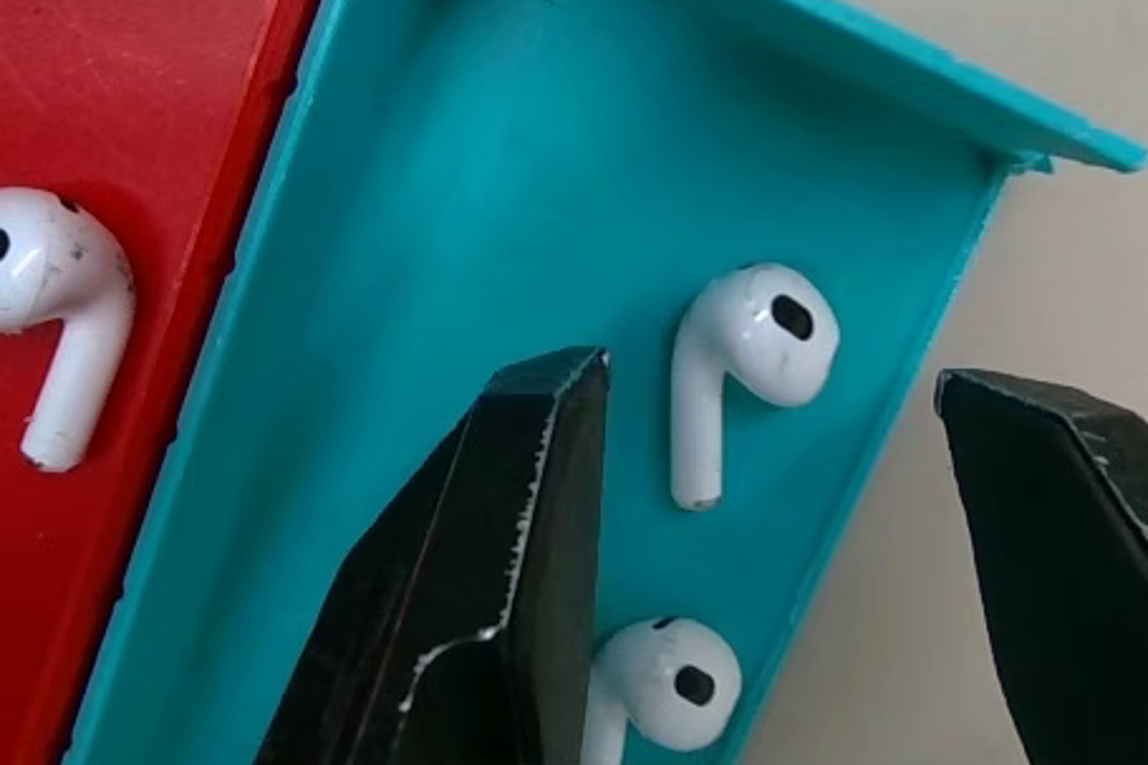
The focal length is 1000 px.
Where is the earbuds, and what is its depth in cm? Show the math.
Pixel: (738, 359)
Edge pixels: (669, 441), (811, 286)
Span in the image = √((811 - 669)² + (441 - 286)²) = 210 px
True span ≈ 2.4 cm
Depth = focal length · true span / span in the image = 1000 · 2.4 / 210 = 11.4 cm
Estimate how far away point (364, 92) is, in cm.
9.5
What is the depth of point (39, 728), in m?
0.095
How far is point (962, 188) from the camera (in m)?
0.116
